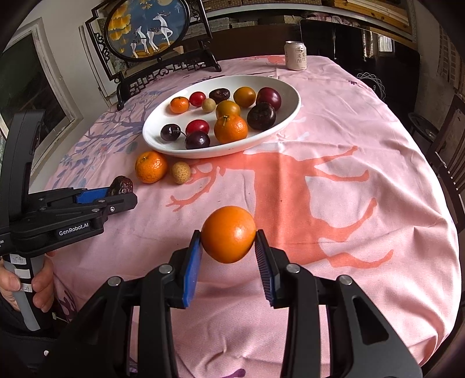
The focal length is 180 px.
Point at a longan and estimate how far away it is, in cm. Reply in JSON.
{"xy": [181, 172], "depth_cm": 19.6}
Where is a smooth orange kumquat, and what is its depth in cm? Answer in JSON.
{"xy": [229, 233], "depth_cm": 10.7}
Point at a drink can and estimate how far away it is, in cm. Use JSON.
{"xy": [296, 55], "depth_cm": 37.3}
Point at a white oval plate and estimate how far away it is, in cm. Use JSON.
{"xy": [291, 110], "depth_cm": 21.8}
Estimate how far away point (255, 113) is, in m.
0.223
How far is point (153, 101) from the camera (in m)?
0.429
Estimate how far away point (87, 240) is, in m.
0.178
